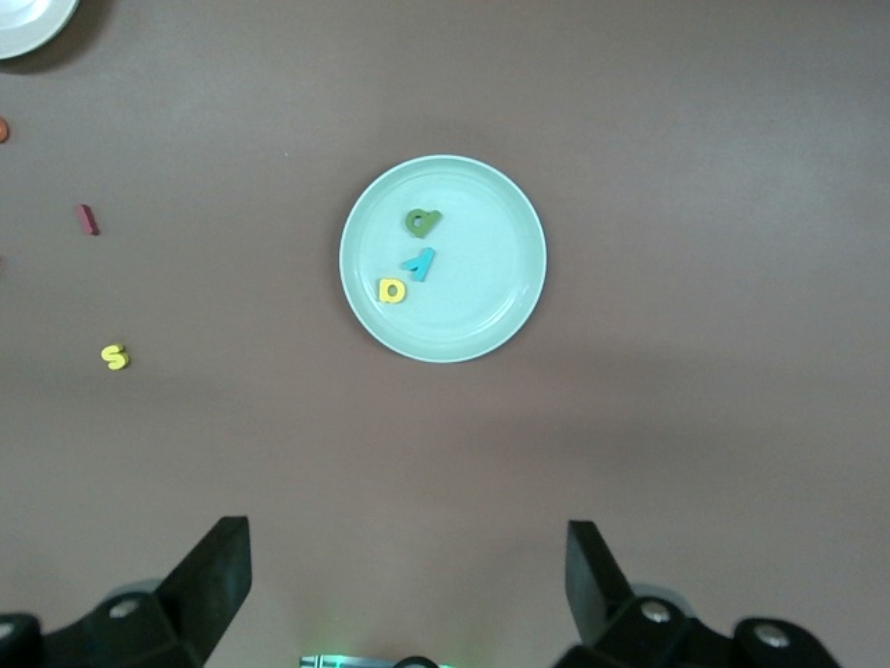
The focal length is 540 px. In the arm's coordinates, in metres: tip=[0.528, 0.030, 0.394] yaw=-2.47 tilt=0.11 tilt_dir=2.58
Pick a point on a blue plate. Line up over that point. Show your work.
Blue plate: at (477, 292)
Going straight down, the gripper lands at: (419, 311)
Error right in the picture: about 0.058 m
Error up in the picture: about 0.019 m
Picture right, in the arm's axes = (cos(yaw), sin(yaw)) = (cos(-2.47), sin(-2.47)) = (-0.783, -0.622)
Picture up, in the arm's axes = (-sin(yaw), cos(yaw)) = (0.622, -0.783)
Move = error right * picture right + error up * picture up = 0.058 * (-0.783, -0.622) + 0.019 * (0.622, -0.783) = (-0.034, -0.051) m
Goal = tip + move = (0.528, 0.030) + (-0.034, -0.051) = (0.494, -0.021) m
Distance to move = sqrt((-0.034)^2 + (-0.051)^2) = 0.061 m
Lined up to begin with (within 0.02 m)? 0.061 >= 0.02, so no
